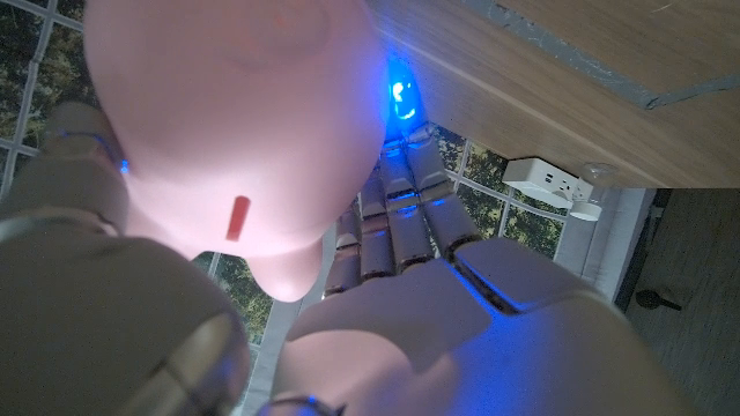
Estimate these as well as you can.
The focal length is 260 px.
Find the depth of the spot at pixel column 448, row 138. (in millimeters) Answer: 505 mm
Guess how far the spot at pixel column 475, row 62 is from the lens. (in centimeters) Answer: 29.7 cm
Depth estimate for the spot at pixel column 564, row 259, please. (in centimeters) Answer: 54.3 cm
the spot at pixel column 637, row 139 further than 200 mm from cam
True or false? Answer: True
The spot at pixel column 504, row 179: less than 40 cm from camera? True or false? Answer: False
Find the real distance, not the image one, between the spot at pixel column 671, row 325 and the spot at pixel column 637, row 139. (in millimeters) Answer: 1424 mm
